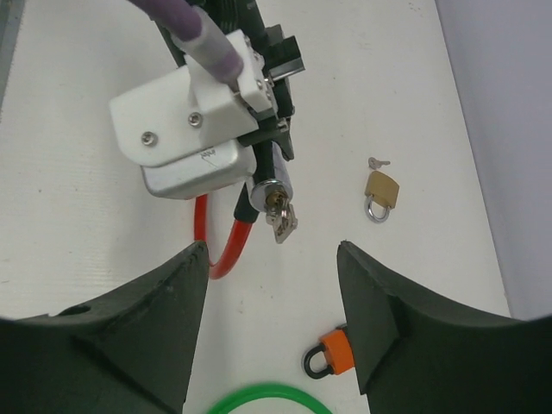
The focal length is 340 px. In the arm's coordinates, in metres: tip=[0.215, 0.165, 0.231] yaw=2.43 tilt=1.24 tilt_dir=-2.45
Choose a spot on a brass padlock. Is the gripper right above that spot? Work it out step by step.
Brass padlock: at (382, 189)
Where the gripper would land: (183, 290)
Error right in the image ≈ 0.262 m
Error up in the image ≈ 0.148 m
Image right, in the arm's axes = (cos(yaw), sin(yaw)) = (cos(2.43), sin(2.43)) = (-0.757, 0.653)
Image up, in the arm's axes = (-sin(yaw), cos(yaw)) = (-0.653, -0.757)
Move = error right · image right + error up · image up = 0.262 · (-0.757, 0.653) + 0.148 · (-0.653, -0.757) = (-0.295, 0.059) m
Target = tip + move = (0.215, 0.165) + (-0.295, 0.059) = (-0.080, 0.224) m
Length of the move = √((-0.295)² + 0.059²) = 0.301 m
Lined up (within 0.02 m)? 0.301 ≥ 0.02, so no
